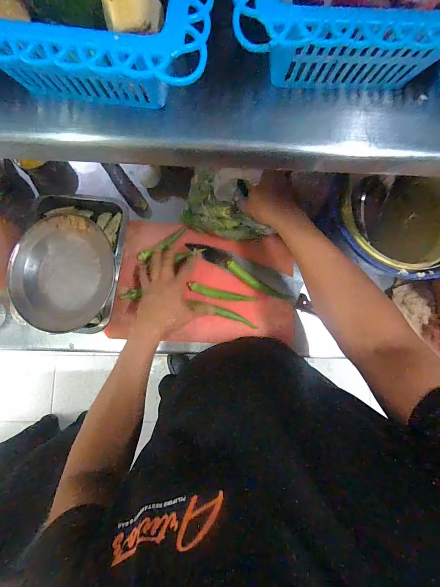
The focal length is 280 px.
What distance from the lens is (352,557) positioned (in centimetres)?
29.1

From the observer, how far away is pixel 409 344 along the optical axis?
309 millimetres

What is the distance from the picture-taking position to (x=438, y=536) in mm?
254

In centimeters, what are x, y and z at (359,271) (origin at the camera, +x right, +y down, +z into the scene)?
(17.6, -2.8, 35.3)

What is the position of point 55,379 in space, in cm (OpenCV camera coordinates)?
(-74.8, 39.2, 126.8)

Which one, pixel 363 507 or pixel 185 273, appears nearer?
pixel 363 507

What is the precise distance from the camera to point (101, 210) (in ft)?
1.757

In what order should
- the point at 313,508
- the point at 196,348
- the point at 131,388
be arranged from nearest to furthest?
1. the point at 313,508
2. the point at 131,388
3. the point at 196,348

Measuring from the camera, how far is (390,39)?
114mm

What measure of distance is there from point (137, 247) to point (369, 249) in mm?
397

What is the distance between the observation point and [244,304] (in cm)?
53.1

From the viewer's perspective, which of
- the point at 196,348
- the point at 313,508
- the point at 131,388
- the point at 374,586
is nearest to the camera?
the point at 374,586

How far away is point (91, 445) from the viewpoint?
1.216 ft

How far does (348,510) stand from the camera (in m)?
0.312

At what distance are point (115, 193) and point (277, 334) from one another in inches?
16.58

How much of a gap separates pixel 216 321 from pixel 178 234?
0.179 meters

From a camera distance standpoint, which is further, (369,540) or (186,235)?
(186,235)

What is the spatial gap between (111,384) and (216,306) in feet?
0.729

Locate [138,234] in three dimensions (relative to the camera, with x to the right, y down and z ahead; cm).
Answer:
(-16.0, -11.5, 54.6)

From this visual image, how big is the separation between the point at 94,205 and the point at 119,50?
18.87 inches

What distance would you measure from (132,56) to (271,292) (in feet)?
1.484

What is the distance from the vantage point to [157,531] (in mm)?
206
